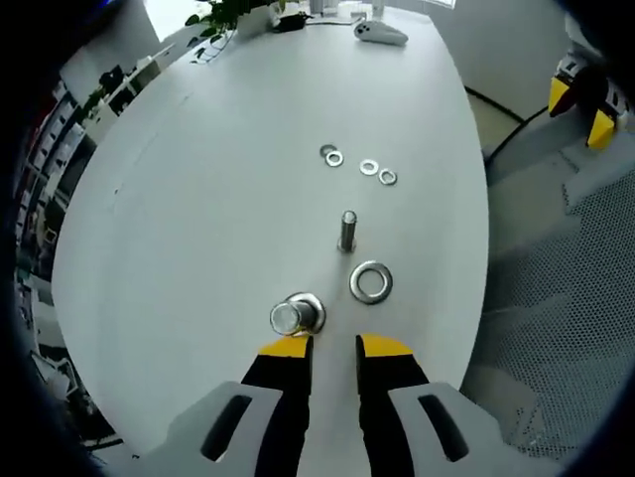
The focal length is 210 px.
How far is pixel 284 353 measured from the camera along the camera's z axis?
0.085 m

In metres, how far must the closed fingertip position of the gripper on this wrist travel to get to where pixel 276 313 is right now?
0.033

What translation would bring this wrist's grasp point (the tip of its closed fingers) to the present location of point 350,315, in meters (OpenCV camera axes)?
(0.020, 0.011, 0.046)

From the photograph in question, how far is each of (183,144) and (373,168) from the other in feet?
0.979

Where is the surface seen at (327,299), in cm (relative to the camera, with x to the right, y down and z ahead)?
(-0.2, 4.9, 17.5)

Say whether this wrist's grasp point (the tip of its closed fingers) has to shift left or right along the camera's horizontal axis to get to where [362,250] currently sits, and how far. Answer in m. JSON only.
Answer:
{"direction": "right", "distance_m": 0.032}

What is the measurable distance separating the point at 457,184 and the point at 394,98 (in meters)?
0.165

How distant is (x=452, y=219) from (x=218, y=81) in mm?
515

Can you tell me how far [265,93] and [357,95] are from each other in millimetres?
152

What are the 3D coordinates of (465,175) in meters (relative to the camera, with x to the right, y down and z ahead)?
(0.164, -0.081, 0.207)

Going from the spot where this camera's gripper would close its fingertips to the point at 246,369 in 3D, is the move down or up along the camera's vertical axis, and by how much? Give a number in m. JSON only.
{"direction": "down", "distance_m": 0.066}

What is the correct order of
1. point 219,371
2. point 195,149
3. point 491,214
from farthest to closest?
point 195,149 → point 491,214 → point 219,371

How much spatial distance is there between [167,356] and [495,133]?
6.691ft

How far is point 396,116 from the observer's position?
0.784ft

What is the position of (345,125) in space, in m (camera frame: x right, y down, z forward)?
(0.020, -0.146, 0.235)

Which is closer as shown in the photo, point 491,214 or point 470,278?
point 470,278

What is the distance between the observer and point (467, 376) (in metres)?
0.153

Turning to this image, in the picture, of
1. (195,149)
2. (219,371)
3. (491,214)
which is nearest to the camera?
(219,371)

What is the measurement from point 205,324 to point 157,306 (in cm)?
8.1

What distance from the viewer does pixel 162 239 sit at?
20.1cm

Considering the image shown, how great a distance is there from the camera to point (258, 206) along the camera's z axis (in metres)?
0.206

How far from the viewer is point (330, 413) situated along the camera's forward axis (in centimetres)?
14.2

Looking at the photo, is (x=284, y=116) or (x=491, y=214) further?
(x=284, y=116)

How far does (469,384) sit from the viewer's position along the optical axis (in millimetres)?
147

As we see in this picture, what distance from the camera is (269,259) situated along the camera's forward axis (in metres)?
0.188

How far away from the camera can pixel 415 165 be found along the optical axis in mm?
212

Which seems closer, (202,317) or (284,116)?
(202,317)
